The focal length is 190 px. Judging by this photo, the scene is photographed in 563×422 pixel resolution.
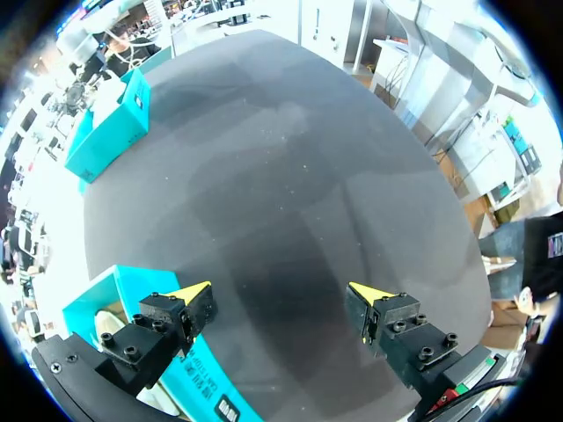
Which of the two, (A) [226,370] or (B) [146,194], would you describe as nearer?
(A) [226,370]

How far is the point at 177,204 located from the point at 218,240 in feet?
0.394

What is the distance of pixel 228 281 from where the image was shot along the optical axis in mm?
283

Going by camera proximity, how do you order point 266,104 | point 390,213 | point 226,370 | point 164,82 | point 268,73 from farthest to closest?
1. point 164,82
2. point 268,73
3. point 266,104
4. point 390,213
5. point 226,370

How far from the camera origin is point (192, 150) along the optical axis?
36.8 centimetres

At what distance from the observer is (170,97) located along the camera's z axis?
1.488 feet

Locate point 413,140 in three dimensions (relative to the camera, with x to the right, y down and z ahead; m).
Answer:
(0.342, -0.193, 0.361)

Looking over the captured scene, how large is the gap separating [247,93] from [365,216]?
0.425 meters

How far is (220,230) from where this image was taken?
0.310 metres

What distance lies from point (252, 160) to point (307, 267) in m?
0.224

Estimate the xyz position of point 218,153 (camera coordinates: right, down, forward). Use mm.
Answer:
(-129, -129, 360)

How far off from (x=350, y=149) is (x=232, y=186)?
249 mm

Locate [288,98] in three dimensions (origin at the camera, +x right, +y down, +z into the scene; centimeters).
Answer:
(2.0, -29.8, 40.7)

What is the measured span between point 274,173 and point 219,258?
0.182m

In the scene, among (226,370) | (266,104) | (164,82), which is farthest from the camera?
(164,82)

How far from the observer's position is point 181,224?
12.43 inches

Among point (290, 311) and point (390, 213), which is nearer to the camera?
point (290, 311)

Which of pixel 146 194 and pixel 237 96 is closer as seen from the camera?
pixel 146 194

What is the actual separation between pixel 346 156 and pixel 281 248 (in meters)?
0.220

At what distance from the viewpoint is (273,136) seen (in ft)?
1.205

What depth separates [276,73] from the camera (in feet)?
1.483

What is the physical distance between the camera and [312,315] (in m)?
0.263

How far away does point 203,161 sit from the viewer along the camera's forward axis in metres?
0.356
